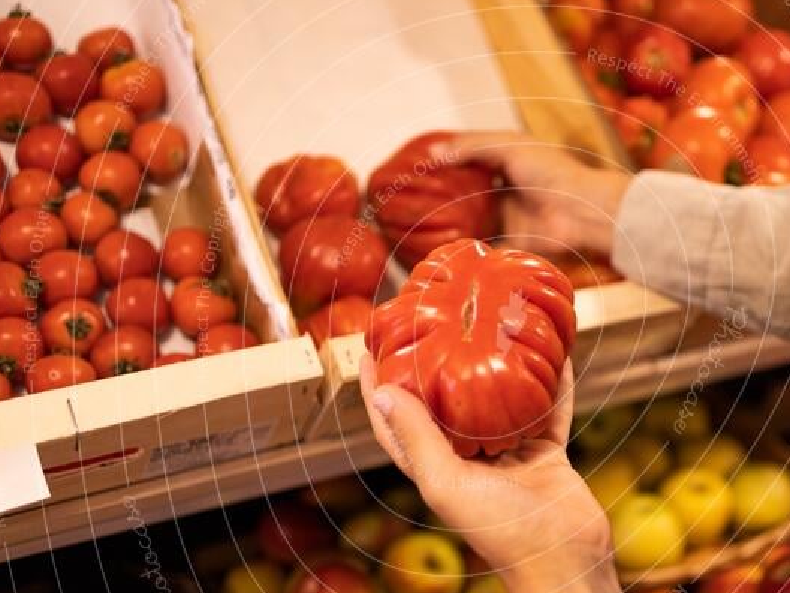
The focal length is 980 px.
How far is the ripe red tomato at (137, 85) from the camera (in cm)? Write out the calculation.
Edges: (99, 89), (166, 89)
True span ≈ 6.5 cm
Span in the image = 166 - 99 = 67 px
Depth = focal length × true span / span in the image = 980 × 6.5 / 67 = 95.1 cm
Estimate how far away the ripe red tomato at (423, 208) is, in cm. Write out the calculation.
Edges: (375, 221), (497, 176)
True span ≈ 12.4 cm
Span in the image = √((497 - 375)² + (221 - 176)²) = 130 px
Depth = focal length × true span / span in the image = 980 × 12.4 / 130 = 93.5 cm
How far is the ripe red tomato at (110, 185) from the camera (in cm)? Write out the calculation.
Edges: (82, 164), (139, 197)
True span ≈ 6.1 cm
Span in the image = √((139 - 82)² + (197 - 164)²) = 66 px
Depth = focal length × true span / span in the image = 980 × 6.1 / 66 = 90.6 cm
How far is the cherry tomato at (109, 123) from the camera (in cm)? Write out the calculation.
Edges: (74, 126), (136, 126)
True span ≈ 5.9 cm
Span in the image = 136 - 74 = 62 px
Depth = focal length × true span / span in the image = 980 × 5.9 / 62 = 93.3 cm
